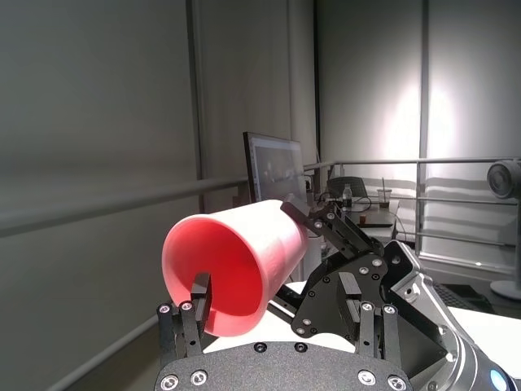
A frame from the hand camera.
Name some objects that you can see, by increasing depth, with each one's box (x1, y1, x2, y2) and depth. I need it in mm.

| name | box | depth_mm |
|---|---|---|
| computer monitor | [243, 132, 306, 202] | 1209 |
| clear plastic bottle | [342, 184, 352, 210] | 2027 |
| white fan | [487, 160, 521, 301] | 2136 |
| black office chair | [327, 177, 367, 198] | 2856 |

